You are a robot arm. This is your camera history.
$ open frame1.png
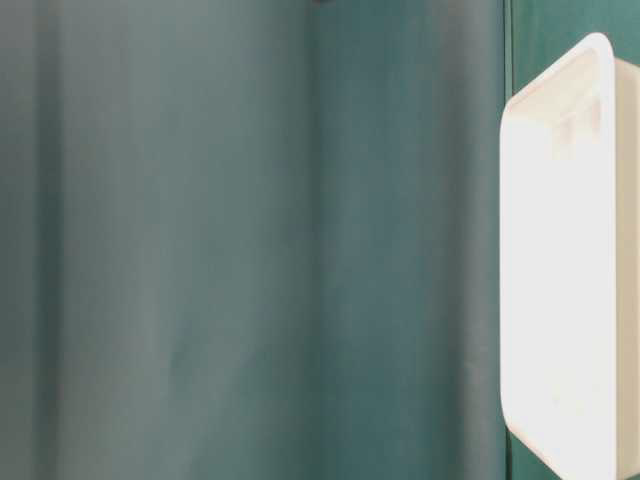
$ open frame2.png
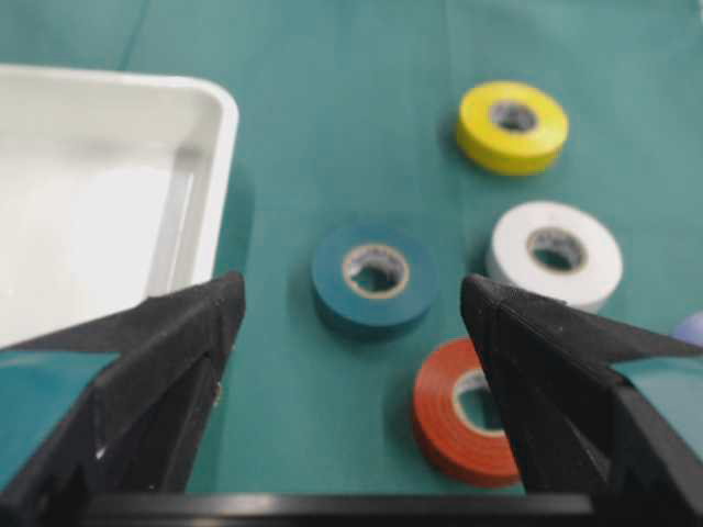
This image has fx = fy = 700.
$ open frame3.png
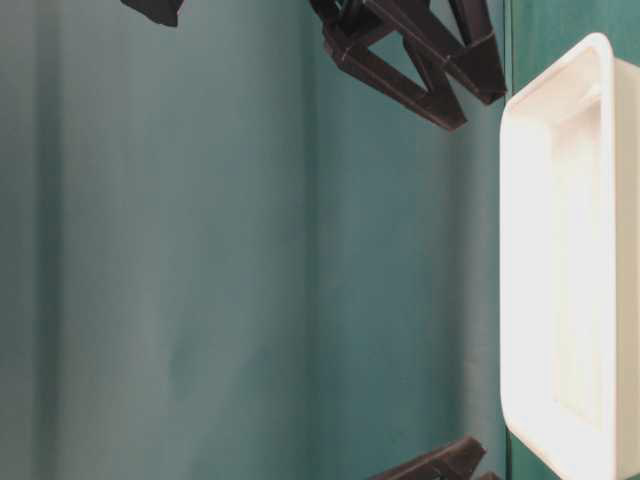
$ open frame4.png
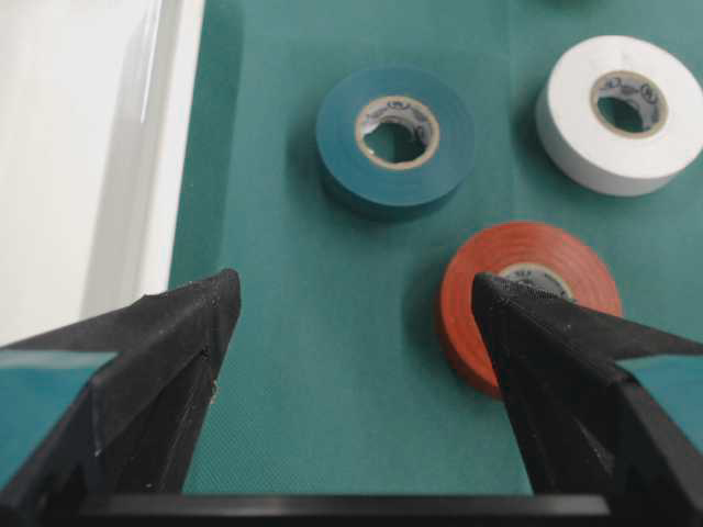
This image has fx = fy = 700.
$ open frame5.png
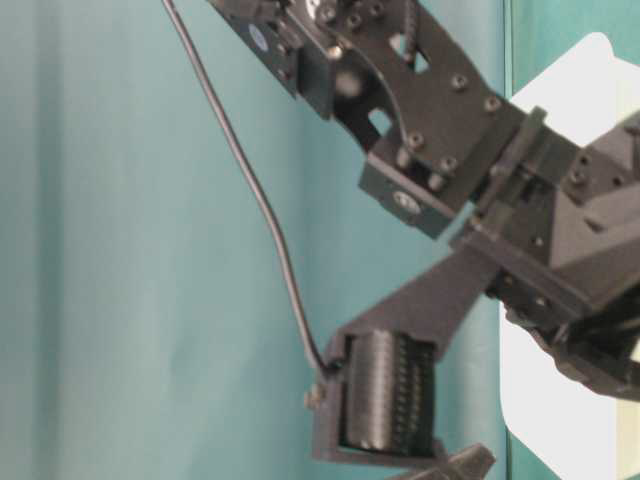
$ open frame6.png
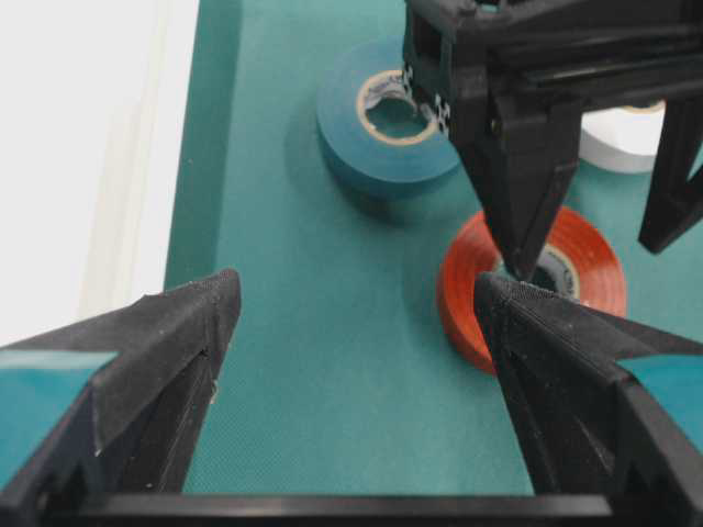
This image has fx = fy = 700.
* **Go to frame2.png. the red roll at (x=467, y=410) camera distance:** 354 millimetres
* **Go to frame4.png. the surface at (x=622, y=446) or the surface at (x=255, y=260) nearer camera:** The surface at (x=622, y=446)
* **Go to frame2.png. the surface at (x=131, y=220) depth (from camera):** 407 millimetres
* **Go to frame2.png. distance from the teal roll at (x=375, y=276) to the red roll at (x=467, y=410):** 93 millimetres
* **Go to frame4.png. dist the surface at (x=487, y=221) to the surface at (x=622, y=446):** 224 millimetres
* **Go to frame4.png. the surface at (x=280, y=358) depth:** 279 millimetres
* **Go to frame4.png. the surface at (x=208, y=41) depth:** 330 millimetres
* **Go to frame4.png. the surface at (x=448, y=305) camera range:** 275 millimetres
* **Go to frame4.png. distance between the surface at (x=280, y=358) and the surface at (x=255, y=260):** 43 millimetres
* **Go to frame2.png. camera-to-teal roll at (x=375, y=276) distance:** 401 millimetres
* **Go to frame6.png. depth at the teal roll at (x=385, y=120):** 313 millimetres
